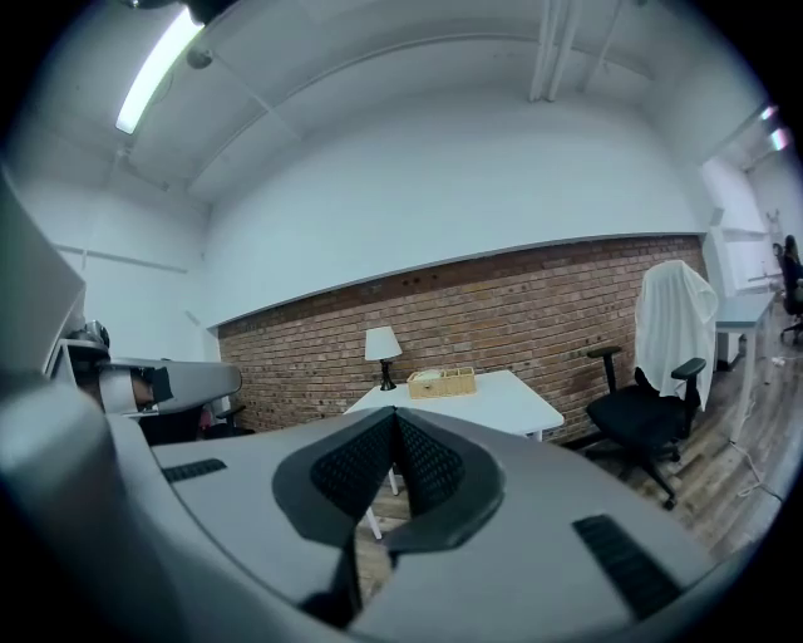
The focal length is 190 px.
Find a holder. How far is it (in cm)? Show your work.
Pixel: (443, 382)
Endpoints: (408, 385), (473, 380)
Size in pixels = sqrt((473 - 408)**2 + (385 - 380)**2) = 65 px
Real size ~ 29.3 cm
Depth = focal length * real size / size in pixels = 190 * 29.3 / 65 = 85.6 cm
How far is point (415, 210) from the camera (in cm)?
108.1
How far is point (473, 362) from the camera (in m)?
1.101
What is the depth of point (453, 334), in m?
1.139
